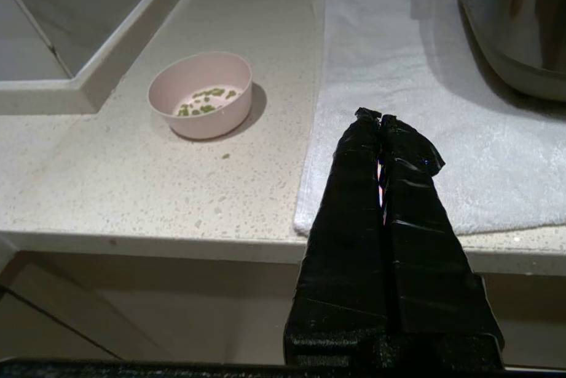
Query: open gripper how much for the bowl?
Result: 12 centimeters.
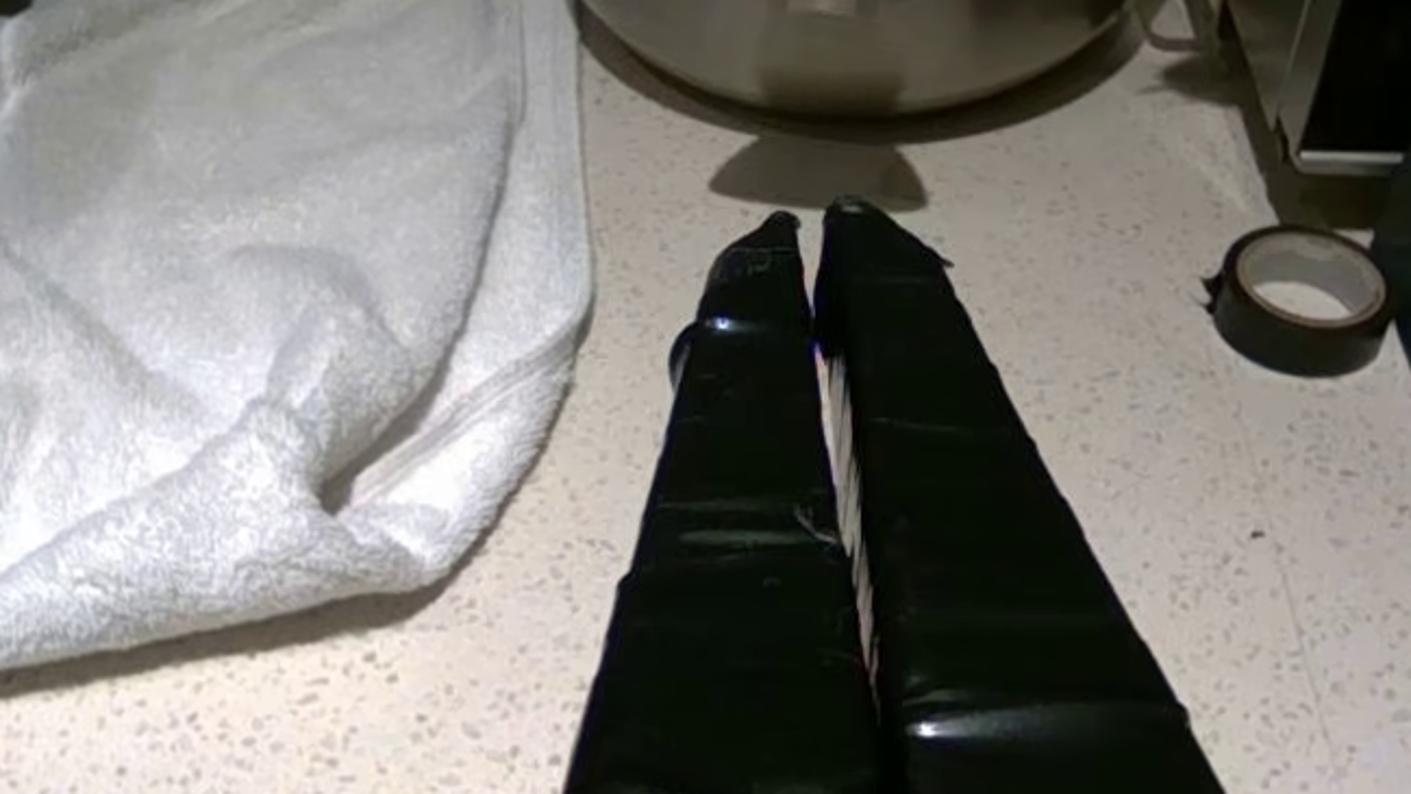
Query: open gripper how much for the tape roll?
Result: 5 centimeters.
